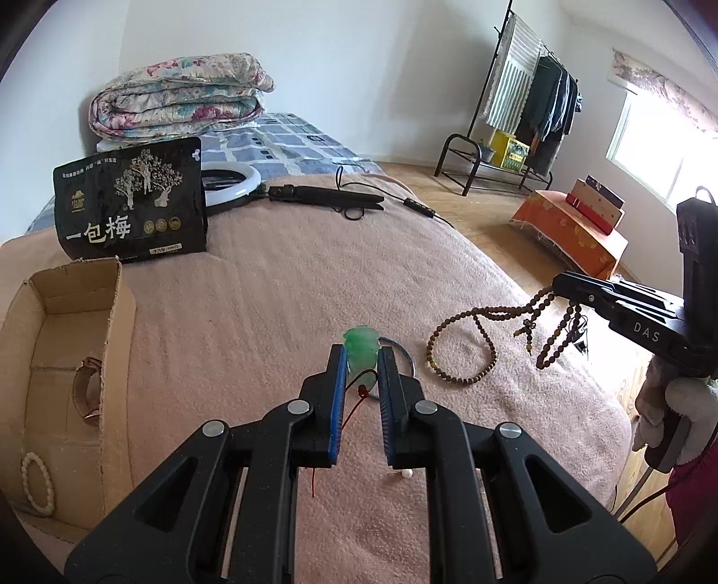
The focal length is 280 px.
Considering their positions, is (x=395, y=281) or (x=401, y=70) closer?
(x=395, y=281)

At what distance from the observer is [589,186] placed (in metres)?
1.275

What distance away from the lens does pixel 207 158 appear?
62.3 cm

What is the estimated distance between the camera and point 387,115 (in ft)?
5.468

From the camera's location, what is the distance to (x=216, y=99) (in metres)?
0.766

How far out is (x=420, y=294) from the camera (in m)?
0.357

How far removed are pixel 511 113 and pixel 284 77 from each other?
1.625 metres

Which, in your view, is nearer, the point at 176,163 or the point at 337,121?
the point at 176,163

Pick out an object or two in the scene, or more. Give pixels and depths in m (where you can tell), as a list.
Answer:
- green pendant (360, 348): 0.122 m
- white bead bracelet (38, 483)
- blanket (269, 315): 0.281 m
- cardboard box (115, 342)
- watch (85, 393)

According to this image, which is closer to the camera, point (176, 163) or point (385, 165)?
point (176, 163)

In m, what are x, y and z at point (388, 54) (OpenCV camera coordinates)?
(0.179, -1.464, 1.315)

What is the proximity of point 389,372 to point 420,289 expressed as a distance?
28.0 centimetres

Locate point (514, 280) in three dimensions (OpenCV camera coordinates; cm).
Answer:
(68.7, -1.6, 110.3)

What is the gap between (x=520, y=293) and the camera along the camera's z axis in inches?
16.78

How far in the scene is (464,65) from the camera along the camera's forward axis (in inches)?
60.71

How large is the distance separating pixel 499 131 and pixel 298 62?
1.540m

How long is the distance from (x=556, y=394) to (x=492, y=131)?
214.3 cm

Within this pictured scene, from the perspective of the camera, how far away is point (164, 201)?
0.270m
